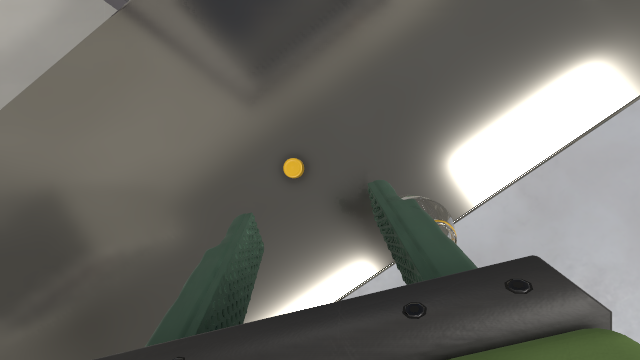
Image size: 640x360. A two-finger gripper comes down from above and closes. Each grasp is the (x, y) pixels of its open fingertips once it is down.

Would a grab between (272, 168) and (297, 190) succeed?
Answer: No

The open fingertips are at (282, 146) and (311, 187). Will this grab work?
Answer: Yes

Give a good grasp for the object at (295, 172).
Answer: [[290, 184], [298, 152]]

